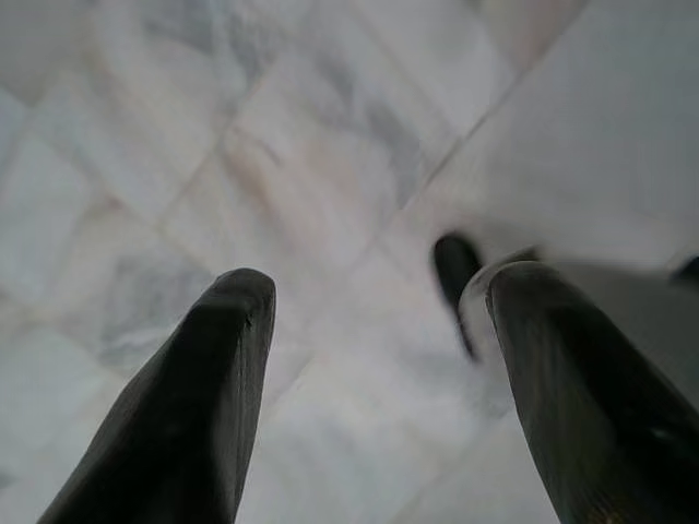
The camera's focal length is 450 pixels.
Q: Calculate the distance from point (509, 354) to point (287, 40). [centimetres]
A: That's roughly 63.3 cm.
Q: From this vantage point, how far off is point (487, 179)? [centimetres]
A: It's roughly 60.8 cm from the lens.
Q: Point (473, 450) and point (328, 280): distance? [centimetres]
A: Roughly 33.3 cm.
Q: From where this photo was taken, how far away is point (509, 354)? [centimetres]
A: Around 9.2 cm.
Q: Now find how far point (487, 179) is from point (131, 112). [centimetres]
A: 53.0 cm or so.
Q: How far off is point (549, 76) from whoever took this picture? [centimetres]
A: 58.4 cm from the camera.
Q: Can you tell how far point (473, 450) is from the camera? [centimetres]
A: 66.3 cm from the camera.
